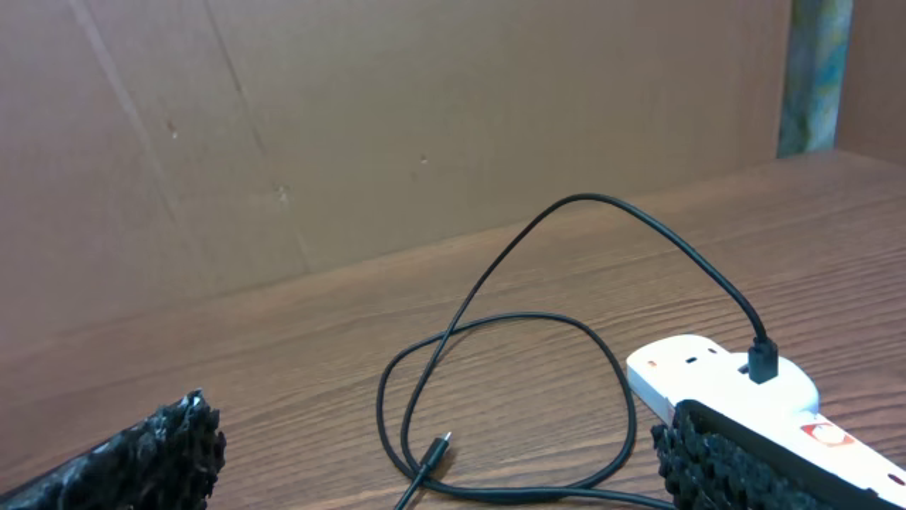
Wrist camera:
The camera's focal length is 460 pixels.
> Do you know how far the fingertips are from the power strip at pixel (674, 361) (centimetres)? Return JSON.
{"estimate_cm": 26.5}
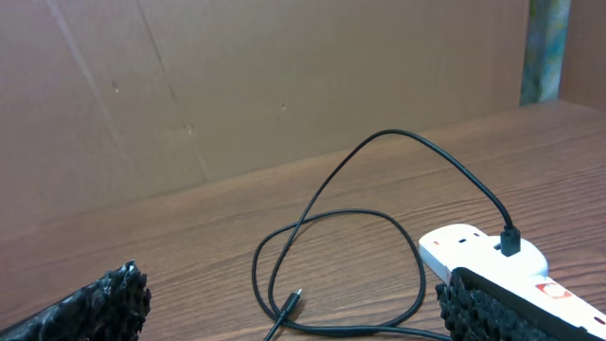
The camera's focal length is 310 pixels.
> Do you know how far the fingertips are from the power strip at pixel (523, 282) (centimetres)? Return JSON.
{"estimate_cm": 21.8}
